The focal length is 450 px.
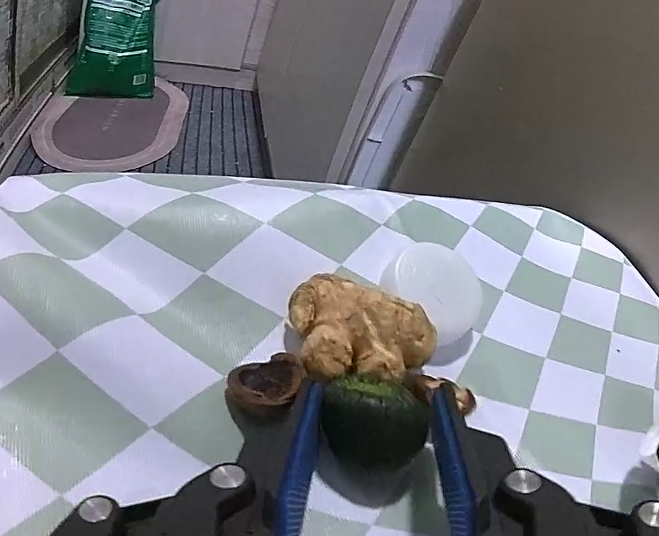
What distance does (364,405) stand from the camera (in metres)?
0.104

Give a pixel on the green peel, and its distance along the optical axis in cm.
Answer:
[376, 418], 10.2 cm

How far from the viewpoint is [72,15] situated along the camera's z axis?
1053 millimetres

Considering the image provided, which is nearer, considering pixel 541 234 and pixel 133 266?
pixel 133 266

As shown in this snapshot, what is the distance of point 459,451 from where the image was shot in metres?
0.085

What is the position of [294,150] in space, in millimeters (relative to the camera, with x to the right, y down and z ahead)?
(-63, -206, 765)

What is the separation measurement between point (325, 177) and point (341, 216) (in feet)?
1.421

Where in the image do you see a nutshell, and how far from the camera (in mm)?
(263, 382), 116 mm

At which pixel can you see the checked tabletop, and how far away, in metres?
(102, 309), 0.113 metres

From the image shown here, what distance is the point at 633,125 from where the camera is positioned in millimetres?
231

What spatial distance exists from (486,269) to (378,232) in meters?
0.053

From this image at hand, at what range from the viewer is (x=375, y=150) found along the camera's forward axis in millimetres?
552

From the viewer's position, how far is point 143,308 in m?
0.124

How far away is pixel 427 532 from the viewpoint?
0.098m

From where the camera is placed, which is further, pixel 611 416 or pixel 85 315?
pixel 611 416

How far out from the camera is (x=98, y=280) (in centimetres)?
12.1

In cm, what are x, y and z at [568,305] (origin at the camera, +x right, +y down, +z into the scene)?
(11.2, 1.7, 18.9)

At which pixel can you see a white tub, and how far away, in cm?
(434, 287), 16.0 cm

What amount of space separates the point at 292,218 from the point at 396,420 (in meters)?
0.090

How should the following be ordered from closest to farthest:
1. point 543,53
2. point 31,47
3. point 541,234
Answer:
point 541,234 → point 543,53 → point 31,47

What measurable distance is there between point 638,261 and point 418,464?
0.209 meters

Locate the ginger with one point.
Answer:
(361, 331)
